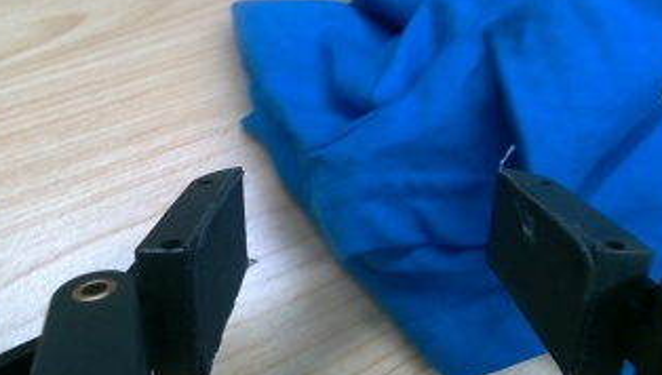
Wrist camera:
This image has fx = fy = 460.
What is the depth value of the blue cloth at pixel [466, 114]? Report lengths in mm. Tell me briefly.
In camera coordinates, the blue cloth at pixel [466, 114] has a depth of 117 mm.
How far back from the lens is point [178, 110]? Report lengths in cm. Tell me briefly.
From where the picture was taken, point [178, 110] is about 16.1 cm away.
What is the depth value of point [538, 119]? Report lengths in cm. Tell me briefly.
In this image, the depth of point [538, 119] is roughly 10.5 cm.
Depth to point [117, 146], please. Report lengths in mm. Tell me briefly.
Relative to the camera, point [117, 146] sits at a depth of 149 mm.
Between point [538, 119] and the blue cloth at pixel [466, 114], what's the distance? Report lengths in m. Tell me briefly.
The Euclidean distance from point [538, 119] to the blue cloth at pixel [466, 114] measures 0.018 m.
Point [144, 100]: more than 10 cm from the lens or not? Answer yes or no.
Yes
